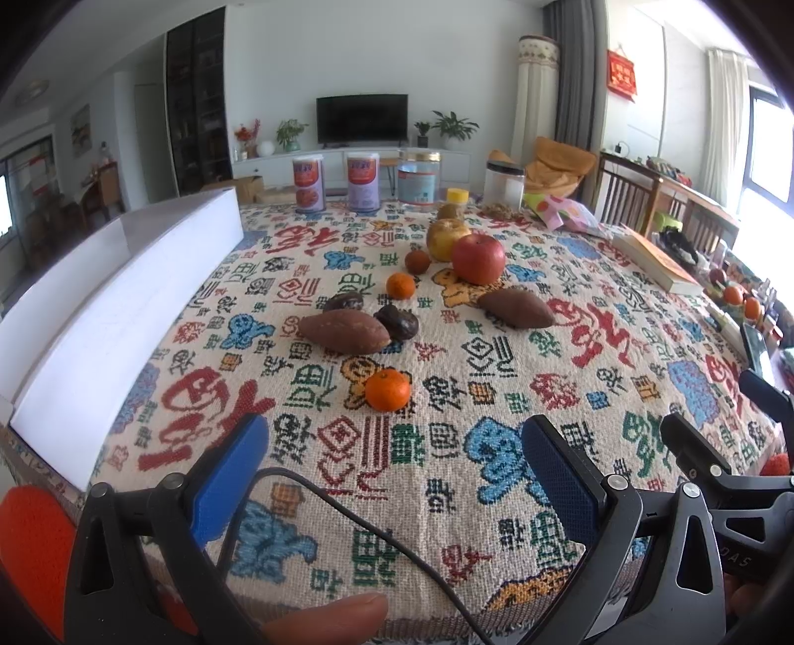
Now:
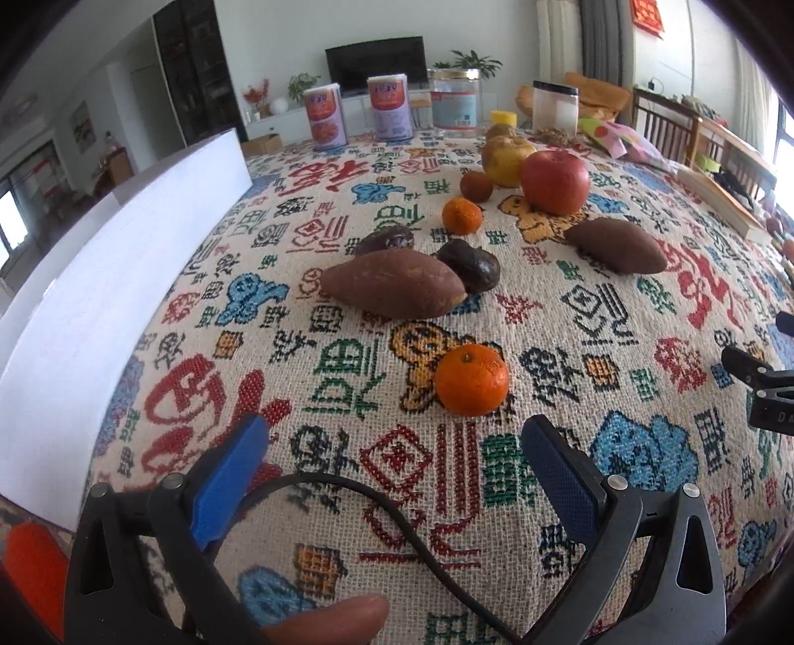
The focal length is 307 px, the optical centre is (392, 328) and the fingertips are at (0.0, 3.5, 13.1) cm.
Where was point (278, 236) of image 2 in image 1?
[266, 288]
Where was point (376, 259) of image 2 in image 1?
[335, 315]
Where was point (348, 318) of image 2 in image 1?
[315, 352]
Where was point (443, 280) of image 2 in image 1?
[375, 331]
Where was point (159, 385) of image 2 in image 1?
[174, 385]
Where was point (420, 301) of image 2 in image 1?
[360, 344]
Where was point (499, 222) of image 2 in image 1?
[429, 291]
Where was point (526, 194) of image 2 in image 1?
[454, 269]
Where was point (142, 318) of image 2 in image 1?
[156, 336]
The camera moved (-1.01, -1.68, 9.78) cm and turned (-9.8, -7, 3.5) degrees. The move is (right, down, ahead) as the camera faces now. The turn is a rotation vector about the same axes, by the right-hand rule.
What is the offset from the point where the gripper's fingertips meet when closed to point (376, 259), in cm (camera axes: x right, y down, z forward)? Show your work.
Match in image 1: (335, 315)
Lens distortion: small
Without the rotation = (335, 315) rotated by (9.8, 7, -3.5) degrees = (370, 264)
Disparity in x = 370 − 376 = -6 px, too small to triangulate
Depth by eye ≈ 16.2 cm
Right of the camera = (x − centre x) × depth / focal length = (376 − 392) × 16.2 / 307 = -0.8 cm
Down from the camera = (y − centre y) × depth / focal length = (259 − 328) × 16.2 / 307 = -3.6 cm
Offset = (right, down, depth) − fingertips = (-0.8, -3.6, 16.2) − (0.0, 3.5, 13.1) = (-0.8, -7.1, 3.1) cm
Between the fingers? no
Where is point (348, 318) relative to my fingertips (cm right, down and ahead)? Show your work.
Match in image 1: (315, 352)
Lens distortion: small
Without the rotation = (315, 352) rotated by (9.8, 7, -3.5) degrees = (354, 303)
Disparity in y = 303 − 318 = -15 px
Pixels from centre = 303 − 328 = -25 px
Depth = (focal length × move down − pixels from centre × move ahead) / disparity = (307 × (-1.68) − (-25) × 9.78) / (-15) = (-515.76 − (-244.5)) / (-15) = -271.26 / (-15) = 18.1 cm
Right of the camera = (x − centre x) × depth / focal length = (348 − 392) × 18.1 / 307 = -2.6 cm
Down from the camera = (y − centre y) × depth / focal length = (318 − 328) × 18.1 / 307 = -0.6 cm
Offset = (right, down, depth) − fingertips = (-2.6, -0.6, 18.1) − (0.0, 3.5, 13.1) = (-2.6, -4.1, 5.0) cm
Between the fingers? no
